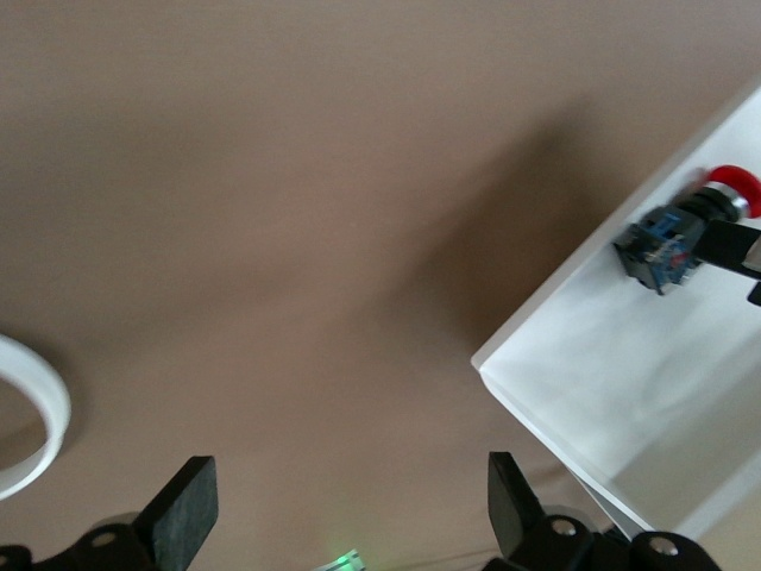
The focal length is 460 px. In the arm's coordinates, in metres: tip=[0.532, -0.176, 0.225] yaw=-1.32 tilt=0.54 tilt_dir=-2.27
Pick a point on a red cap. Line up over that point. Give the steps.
Red cap: at (730, 175)
Spot straight below the gripper: (269, 231)
Gap right in the image ≈ 0.259 m
Gap up in the image ≈ 0.056 m
Image right, in the arm's axes = (cos(yaw), sin(yaw)) = (cos(-1.32), sin(-1.32)) = (0.248, -0.969)
Image up, in the arm's axes = (-sin(yaw), cos(yaw)) = (0.969, 0.248)
Move = gap right × image right + gap up × image up = 0.259 × (0.248, -0.969) + 0.056 × (0.969, 0.248) = (0.118, -0.237) m
New position = tip + move = (0.532, -0.176) + (0.118, -0.237) = (0.650, -0.413) m
Distance to move = √(0.118² + (-0.237)²) = 0.265 m
Lined up already (within 0.02 m)? 0.265 ≥ 0.02, so no
